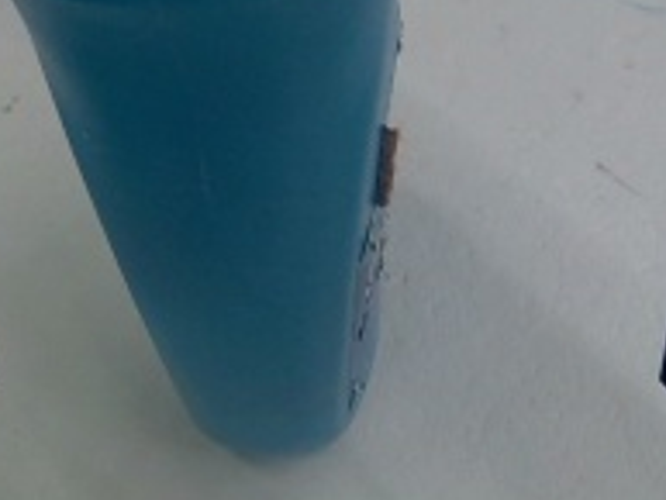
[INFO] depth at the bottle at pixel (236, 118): 0.08 metres
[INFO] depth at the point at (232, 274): 0.10 metres
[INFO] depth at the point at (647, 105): 0.25 metres
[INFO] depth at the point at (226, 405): 0.15 metres
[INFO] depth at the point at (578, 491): 0.19 metres
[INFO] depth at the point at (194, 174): 0.08 metres
